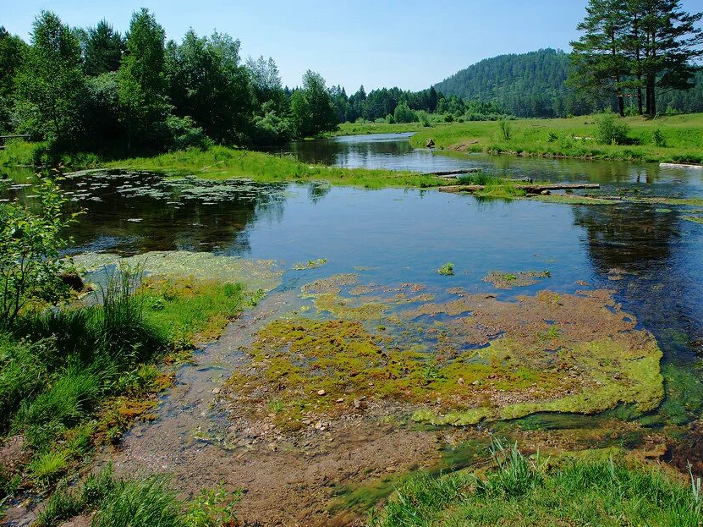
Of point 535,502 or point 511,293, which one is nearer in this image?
point 535,502

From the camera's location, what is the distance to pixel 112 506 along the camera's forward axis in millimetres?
4390

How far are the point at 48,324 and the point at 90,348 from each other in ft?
2.37

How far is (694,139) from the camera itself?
37.6 m

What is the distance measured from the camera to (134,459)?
5856 millimetres

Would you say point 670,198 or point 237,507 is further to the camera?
point 670,198

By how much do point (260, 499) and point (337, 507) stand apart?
2.58 ft

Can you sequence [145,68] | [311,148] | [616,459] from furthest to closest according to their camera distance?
[311,148] → [145,68] → [616,459]

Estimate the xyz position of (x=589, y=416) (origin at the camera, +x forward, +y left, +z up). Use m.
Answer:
(6.25, -3.03, -1.94)

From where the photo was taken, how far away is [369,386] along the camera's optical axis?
722cm

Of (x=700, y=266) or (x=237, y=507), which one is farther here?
(x=700, y=266)

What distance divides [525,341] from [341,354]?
10.4ft

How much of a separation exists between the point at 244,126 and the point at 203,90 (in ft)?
22.7

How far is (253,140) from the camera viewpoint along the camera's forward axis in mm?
62121

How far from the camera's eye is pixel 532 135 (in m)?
49.1

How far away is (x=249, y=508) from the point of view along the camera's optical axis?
494 centimetres

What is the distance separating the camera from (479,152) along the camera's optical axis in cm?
4927

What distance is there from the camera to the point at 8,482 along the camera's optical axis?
5327 mm

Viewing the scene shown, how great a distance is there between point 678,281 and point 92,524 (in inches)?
479

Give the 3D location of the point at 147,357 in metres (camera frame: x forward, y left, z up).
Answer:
(8.21, 3.20, -1.48)

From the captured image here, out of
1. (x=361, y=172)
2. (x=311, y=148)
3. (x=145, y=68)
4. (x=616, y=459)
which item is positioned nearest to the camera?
(x=616, y=459)

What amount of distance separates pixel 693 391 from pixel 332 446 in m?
4.99

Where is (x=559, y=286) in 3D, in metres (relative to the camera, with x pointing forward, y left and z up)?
(11.32, -4.77, -0.52)
